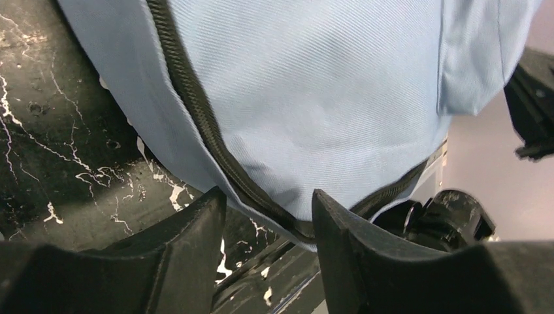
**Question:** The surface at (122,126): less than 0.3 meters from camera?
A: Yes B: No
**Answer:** A

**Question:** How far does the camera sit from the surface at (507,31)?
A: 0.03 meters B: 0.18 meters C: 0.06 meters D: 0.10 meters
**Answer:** B

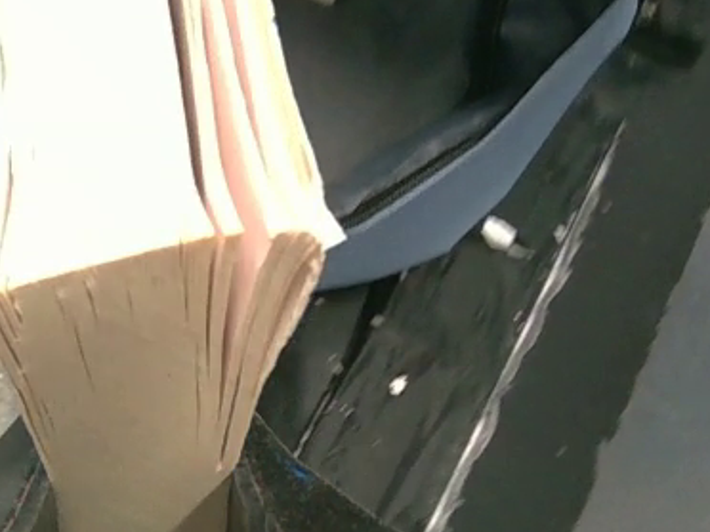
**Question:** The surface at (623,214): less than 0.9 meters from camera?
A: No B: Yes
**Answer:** B

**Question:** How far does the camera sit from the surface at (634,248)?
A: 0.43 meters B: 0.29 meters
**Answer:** A

